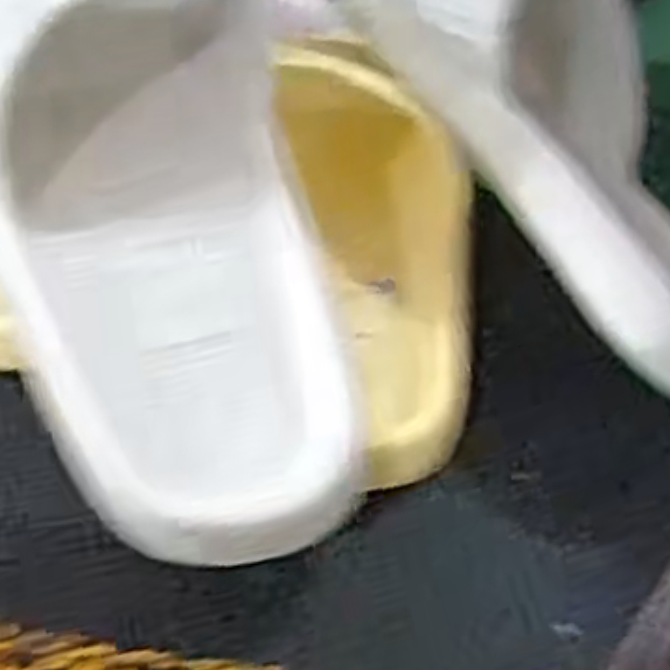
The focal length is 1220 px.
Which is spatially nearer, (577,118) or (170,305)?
(170,305)

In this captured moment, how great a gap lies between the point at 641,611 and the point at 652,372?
78mm

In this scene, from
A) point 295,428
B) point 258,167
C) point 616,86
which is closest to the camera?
point 295,428

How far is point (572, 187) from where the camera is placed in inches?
16.37

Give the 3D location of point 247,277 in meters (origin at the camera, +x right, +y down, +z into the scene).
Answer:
(-0.028, -0.018, 0.393)

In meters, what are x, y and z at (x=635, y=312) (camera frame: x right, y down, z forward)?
(0.100, -0.007, 0.409)

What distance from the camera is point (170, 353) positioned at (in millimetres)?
378

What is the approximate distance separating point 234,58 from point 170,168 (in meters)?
0.046

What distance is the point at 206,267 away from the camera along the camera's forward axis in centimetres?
39.4

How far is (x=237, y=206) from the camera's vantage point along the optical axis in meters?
0.406

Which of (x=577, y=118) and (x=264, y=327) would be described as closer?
(x=264, y=327)

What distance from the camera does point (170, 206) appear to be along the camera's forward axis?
15.96 inches

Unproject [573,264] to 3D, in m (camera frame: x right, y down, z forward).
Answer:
(0.081, -0.024, 0.414)

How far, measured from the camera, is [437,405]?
0.409m

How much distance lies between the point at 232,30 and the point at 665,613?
0.243 meters

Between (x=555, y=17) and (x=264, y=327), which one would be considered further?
(x=555, y=17)

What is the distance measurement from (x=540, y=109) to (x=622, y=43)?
59 mm

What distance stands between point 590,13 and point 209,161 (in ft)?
0.632

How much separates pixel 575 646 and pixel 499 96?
0.647ft

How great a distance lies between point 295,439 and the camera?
36.8 centimetres

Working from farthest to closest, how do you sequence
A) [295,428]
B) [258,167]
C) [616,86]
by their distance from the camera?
[616,86] → [258,167] → [295,428]

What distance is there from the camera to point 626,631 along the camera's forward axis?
14.90 inches

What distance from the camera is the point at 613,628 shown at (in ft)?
1.237
